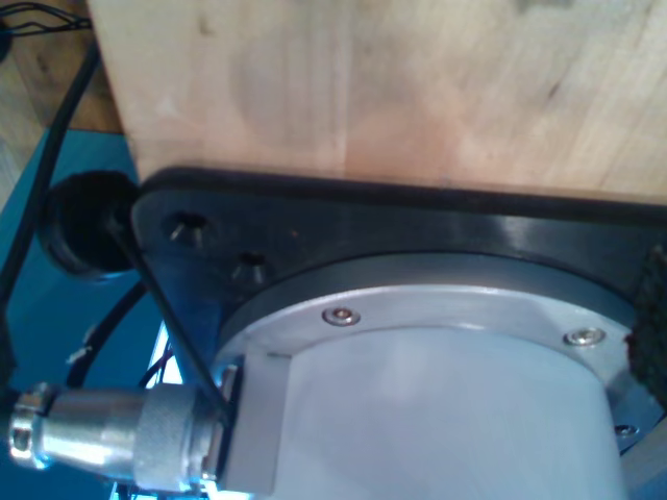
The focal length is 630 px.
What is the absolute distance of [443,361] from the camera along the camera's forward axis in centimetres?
13.3

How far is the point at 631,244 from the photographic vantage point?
0.131 m

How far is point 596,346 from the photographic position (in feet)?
0.475

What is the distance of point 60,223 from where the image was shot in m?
0.138

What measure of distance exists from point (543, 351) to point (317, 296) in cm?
5.2

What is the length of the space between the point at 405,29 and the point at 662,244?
7.1cm

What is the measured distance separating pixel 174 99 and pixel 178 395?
72mm

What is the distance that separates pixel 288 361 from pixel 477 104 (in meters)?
0.074

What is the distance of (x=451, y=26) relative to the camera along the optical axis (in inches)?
4.04

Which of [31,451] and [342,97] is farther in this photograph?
[31,451]

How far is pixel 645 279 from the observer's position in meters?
0.128

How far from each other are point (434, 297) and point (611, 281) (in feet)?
0.133

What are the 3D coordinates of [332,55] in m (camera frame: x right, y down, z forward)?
(0.000, -0.034, 0.108)

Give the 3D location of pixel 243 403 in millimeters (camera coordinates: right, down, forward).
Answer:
(-20, 34, 146)

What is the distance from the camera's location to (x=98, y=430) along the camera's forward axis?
148mm

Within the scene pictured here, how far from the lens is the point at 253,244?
14.0cm

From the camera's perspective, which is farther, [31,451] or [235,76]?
[31,451]

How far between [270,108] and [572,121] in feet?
0.180

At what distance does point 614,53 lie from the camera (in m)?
0.104

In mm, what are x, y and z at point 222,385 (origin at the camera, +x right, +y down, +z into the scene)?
(-26, 31, 152)
